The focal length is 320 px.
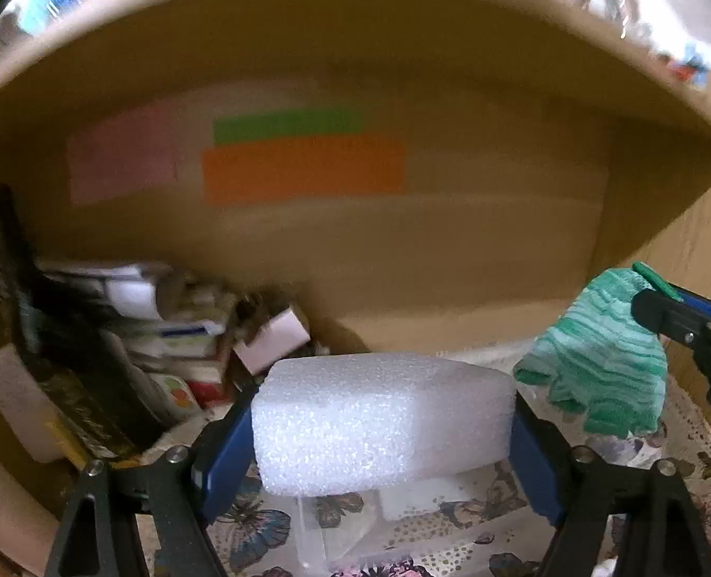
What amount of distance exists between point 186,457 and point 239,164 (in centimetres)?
28.5

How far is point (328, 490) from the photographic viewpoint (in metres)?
0.079

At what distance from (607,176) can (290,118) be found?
43.3 cm

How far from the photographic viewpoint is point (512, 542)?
0.174 meters

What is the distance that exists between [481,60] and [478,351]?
328 mm

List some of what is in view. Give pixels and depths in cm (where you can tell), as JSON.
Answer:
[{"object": "clear plastic bin", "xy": [360, 531]}, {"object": "white foam block", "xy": [381, 426], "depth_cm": 8.1}, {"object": "butterfly-print cloth", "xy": [271, 531], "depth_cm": 19.7}]

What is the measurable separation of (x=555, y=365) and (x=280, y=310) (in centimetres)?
24.1

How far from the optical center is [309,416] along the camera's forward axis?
80 millimetres

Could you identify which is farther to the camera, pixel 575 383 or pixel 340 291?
pixel 340 291

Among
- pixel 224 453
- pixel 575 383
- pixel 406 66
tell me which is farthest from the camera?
pixel 406 66

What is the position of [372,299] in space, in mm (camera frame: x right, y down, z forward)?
(20, 13, 384)

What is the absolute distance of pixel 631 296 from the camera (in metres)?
0.119

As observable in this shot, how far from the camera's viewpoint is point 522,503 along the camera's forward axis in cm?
20.5

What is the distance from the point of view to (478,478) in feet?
0.771

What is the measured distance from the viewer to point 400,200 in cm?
33.4

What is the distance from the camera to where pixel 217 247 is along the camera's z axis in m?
0.322

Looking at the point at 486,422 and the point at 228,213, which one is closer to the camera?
the point at 486,422

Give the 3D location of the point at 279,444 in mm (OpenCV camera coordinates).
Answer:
(-21, 42, 79)
